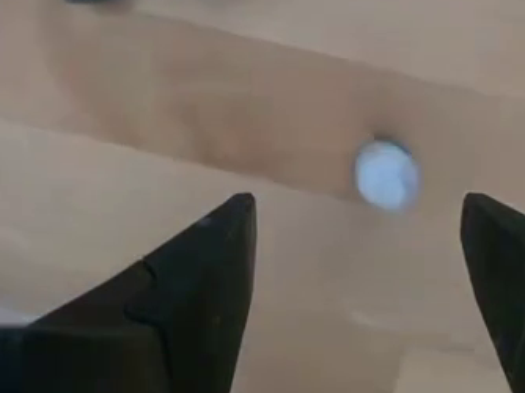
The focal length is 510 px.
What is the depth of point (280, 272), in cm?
17.4
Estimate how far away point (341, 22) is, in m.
0.16
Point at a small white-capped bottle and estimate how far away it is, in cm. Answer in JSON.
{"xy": [385, 175], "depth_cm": 15.8}
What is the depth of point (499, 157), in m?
0.16
